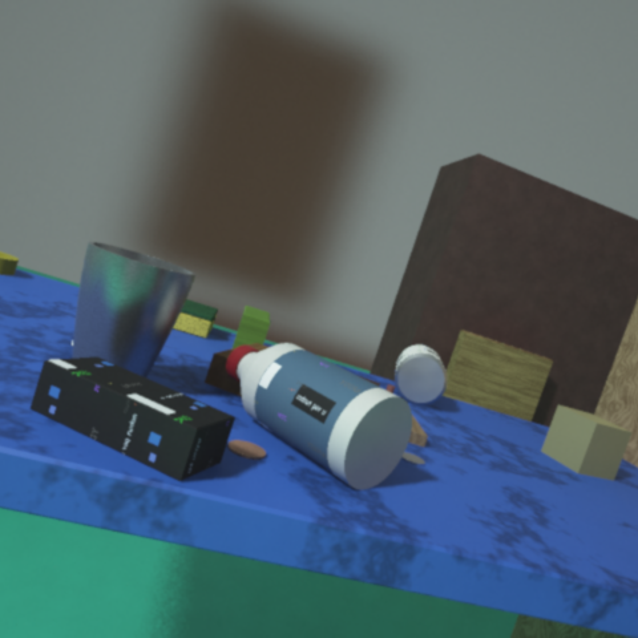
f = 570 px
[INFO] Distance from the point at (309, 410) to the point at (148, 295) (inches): 5.3
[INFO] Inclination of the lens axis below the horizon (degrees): 5
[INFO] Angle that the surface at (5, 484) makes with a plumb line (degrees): 0
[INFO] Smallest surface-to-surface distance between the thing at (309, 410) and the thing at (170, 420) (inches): 2.1
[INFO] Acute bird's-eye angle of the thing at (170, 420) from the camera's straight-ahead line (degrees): 71
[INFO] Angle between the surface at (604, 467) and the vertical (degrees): 0
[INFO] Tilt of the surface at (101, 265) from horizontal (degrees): 87
